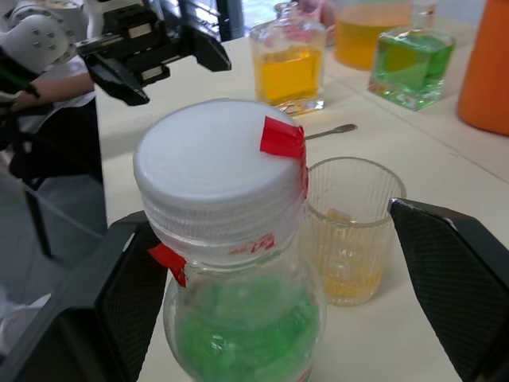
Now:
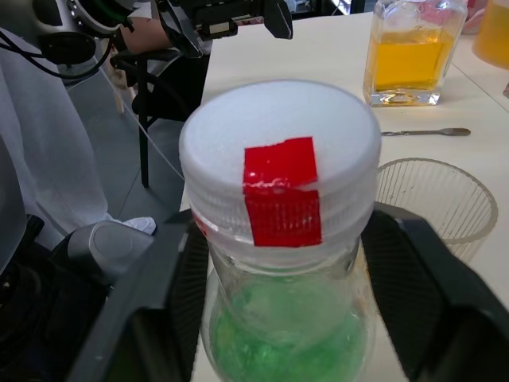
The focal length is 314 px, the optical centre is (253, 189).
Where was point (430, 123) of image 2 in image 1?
[323, 125]
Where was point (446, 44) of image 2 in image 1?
[316, 57]
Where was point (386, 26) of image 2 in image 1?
[264, 49]
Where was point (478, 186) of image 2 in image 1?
[383, 170]
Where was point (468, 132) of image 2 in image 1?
[355, 126]
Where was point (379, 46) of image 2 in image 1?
[264, 66]
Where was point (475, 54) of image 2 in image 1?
[338, 62]
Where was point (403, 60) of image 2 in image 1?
[286, 76]
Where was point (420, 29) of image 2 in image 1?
[293, 48]
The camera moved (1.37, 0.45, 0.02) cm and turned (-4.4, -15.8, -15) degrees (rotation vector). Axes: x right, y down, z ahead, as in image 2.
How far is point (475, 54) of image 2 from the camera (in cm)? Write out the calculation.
Match in image 1: (338, 62)
Lens distortion: too large to triangulate
Depth ≈ 49.1 cm
